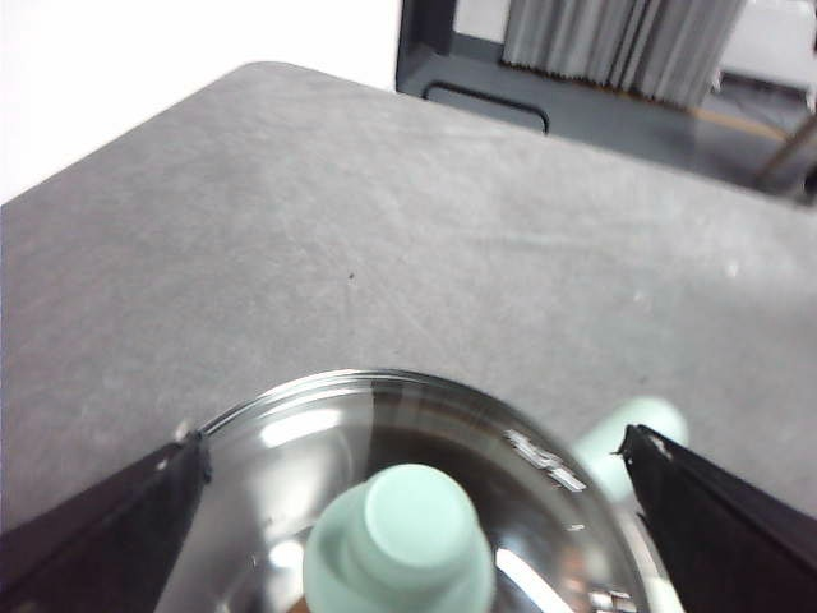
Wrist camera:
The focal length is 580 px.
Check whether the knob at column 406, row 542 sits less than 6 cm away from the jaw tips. Yes.
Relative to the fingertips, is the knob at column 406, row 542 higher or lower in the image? Lower.
